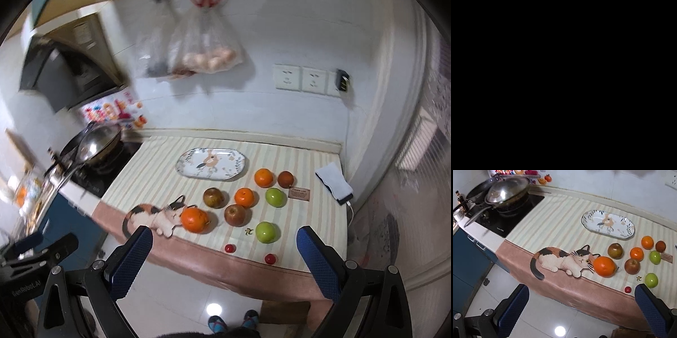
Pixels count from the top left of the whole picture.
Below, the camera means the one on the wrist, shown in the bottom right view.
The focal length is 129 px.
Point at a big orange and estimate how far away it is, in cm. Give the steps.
Location: (604, 266)
Edges: (596, 258), (613, 275)
Size in the image = sqrt((613 - 596)**2 + (275 - 258)**2) = 24 px
Actual size ~ 8.9 cm
Distance = focal length * actual size / size in the image = 129 * 8.9 / 24 = 47.8 cm
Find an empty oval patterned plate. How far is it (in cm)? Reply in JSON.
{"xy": [607, 226], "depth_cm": 62.3}
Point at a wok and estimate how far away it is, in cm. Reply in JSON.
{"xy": [505, 194], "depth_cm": 57.4}
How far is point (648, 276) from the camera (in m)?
0.44
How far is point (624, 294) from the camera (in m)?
0.43
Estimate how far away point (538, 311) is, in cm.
105.4
